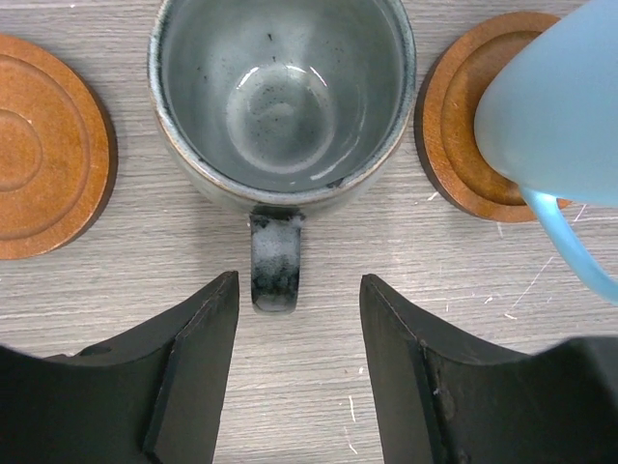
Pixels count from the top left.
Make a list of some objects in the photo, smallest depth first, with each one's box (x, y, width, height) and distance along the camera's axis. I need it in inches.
- light blue mug: [474, 0, 144, 304]; 5.4 in
- round wooden coaster: [0, 35, 117, 224]; 7.4 in
- gray ceramic mug: [148, 0, 267, 312]; 7.5 in
- round wooden coaster: [415, 13, 143, 209]; 7.8 in

